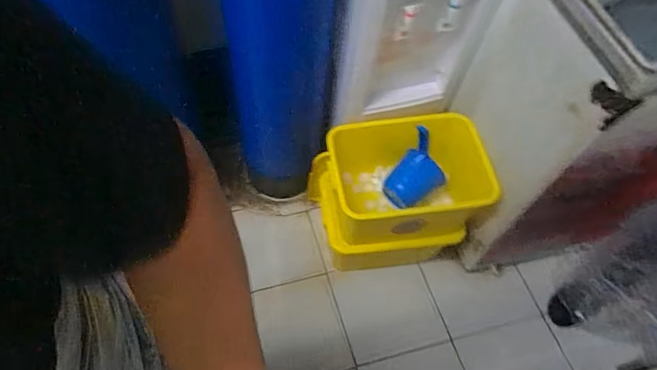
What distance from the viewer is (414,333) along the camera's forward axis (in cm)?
141.5

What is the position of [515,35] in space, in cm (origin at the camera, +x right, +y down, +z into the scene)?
(40.9, -32.7, 103.4)

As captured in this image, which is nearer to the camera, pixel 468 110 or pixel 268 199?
pixel 468 110

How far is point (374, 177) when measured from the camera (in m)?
1.335

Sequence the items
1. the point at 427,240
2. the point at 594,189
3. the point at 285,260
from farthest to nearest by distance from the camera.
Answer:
1. the point at 285,260
2. the point at 427,240
3. the point at 594,189

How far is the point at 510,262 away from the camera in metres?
1.551

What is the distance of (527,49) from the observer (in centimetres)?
102.8

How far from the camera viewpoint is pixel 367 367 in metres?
1.352

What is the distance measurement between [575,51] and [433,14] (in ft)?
0.947

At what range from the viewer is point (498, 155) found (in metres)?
1.196

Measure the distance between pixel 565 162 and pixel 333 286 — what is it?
0.794 metres

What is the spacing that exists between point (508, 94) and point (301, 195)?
74.7 cm

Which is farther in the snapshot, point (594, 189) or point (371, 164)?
point (371, 164)

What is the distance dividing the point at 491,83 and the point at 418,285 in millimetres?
687

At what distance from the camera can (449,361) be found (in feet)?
4.509

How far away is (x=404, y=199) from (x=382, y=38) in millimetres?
481

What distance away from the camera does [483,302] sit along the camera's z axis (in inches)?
59.04

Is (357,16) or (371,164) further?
(371,164)

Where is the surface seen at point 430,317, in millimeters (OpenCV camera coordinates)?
(330, 436, 1440)

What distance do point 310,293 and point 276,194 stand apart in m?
0.376

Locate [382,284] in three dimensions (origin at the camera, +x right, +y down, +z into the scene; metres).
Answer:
(0.181, 0.342, 1.490)

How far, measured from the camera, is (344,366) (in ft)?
4.393

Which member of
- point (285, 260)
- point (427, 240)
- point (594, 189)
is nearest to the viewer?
point (594, 189)
